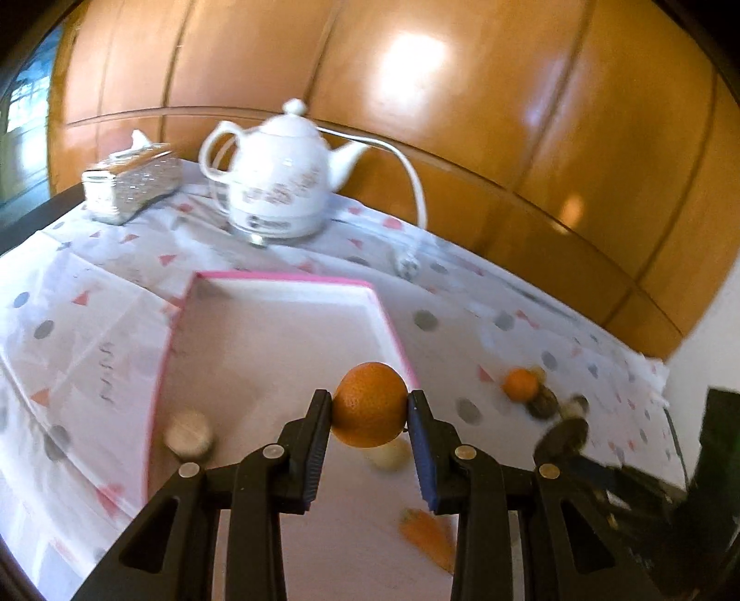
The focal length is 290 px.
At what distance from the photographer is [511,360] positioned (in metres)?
0.33

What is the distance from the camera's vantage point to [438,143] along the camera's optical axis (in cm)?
38.3

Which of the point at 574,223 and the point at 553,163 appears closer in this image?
the point at 553,163

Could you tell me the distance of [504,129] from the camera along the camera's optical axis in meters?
0.34

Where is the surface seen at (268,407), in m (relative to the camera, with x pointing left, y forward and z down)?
(0.071, 0.189, 0.062)

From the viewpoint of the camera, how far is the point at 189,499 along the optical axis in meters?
0.05

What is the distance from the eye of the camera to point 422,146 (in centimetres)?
39.2

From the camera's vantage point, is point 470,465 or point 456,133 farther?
point 456,133

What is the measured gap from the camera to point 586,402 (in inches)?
10.73

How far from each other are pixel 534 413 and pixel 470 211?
1.124 feet

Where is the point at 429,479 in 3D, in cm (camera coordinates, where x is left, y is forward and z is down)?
(-1.7, 6.9, 4.4)

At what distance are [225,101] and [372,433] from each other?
2.008 feet

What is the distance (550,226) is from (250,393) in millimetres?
528

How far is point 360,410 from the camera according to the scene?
10.7 centimetres

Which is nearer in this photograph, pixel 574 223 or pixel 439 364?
pixel 439 364

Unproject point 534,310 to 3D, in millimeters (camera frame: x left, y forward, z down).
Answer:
(-302, 451, -20)

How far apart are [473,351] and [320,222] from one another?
0.908ft

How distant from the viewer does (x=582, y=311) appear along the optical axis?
49.4cm

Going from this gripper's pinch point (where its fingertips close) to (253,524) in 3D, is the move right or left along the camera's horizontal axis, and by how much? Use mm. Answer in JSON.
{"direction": "left", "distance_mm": 24}

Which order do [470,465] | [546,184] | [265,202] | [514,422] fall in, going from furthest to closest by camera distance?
[546,184] → [265,202] → [514,422] → [470,465]

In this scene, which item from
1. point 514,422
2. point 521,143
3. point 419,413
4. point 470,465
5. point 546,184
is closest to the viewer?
point 470,465

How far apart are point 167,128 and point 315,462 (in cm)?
73.4

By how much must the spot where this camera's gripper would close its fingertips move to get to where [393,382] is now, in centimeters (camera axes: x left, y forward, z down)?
(-1.1, -1.4, -0.9)

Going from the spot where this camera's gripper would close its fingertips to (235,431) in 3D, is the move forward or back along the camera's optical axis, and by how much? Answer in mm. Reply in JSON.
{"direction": "forward", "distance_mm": 37}

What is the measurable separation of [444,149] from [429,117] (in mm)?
60

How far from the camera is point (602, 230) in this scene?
1.256 feet

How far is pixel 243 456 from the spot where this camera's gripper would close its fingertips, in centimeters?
10.0
